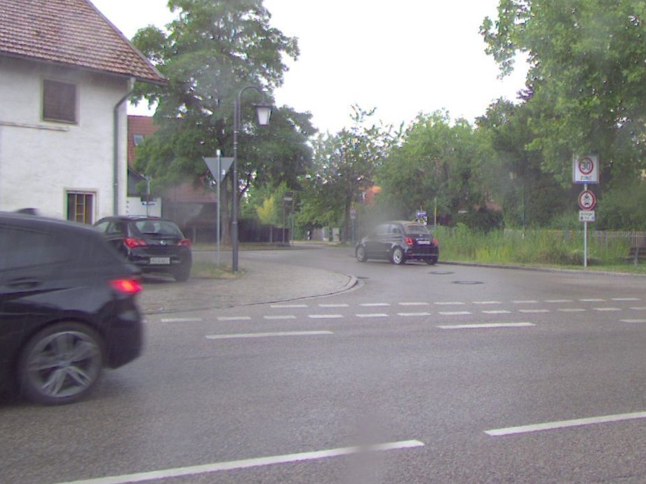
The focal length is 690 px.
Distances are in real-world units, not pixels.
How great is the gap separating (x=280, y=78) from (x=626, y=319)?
3430cm

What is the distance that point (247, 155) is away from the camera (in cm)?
3716

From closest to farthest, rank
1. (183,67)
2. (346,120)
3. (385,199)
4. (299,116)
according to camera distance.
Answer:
(183,67), (299,116), (346,120), (385,199)

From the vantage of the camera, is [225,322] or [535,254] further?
[535,254]

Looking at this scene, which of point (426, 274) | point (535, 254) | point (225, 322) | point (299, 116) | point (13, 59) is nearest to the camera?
point (225, 322)

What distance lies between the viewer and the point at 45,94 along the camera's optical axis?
18585 millimetres

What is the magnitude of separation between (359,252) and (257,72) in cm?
2161

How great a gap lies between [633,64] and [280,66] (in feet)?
93.2

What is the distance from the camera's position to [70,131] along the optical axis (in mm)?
18982

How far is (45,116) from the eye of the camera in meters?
18.5

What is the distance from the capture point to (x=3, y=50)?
16.8 m

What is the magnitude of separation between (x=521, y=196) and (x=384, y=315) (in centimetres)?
2876

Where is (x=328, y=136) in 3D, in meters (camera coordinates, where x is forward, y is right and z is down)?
(45.29, 0.44, -6.72)

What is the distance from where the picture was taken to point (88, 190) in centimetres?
1943

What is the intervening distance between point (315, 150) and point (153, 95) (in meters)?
13.7

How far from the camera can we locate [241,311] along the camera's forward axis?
995 cm

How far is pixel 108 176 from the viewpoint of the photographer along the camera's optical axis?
19.8m

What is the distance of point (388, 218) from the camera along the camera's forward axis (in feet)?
194

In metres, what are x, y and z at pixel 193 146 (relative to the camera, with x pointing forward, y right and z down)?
(36.94, -6.77, -4.90)

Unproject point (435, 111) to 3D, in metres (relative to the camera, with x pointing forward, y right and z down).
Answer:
(53.51, 8.94, -9.86)

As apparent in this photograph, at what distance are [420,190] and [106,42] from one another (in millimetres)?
38292

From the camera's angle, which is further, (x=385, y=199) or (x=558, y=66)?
(x=385, y=199)

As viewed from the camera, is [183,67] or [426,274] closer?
[426,274]
